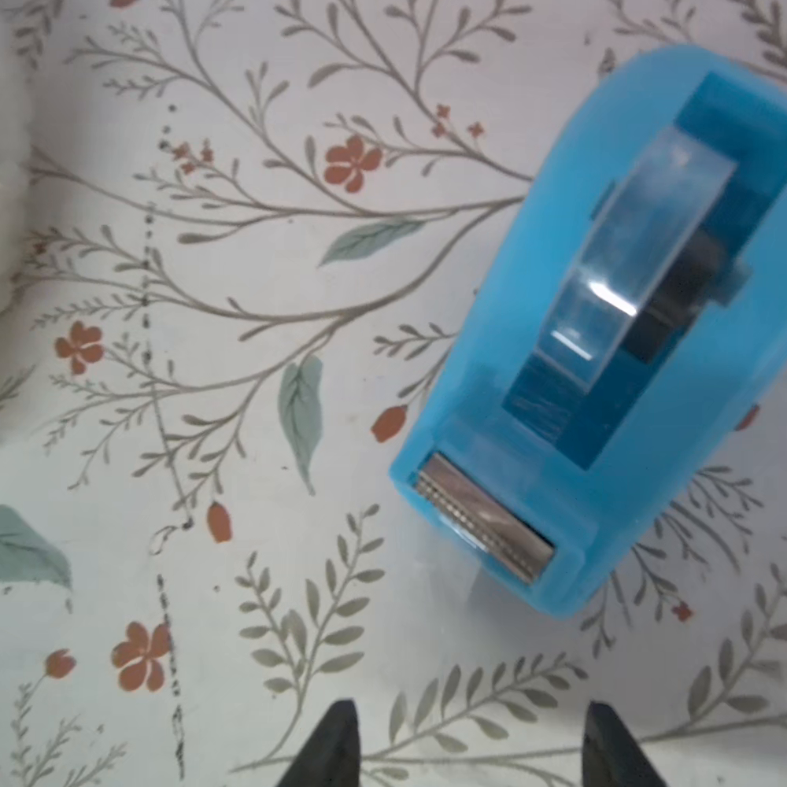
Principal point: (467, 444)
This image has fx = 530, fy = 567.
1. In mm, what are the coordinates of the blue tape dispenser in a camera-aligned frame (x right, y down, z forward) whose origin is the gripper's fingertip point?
(31, -76, -18)
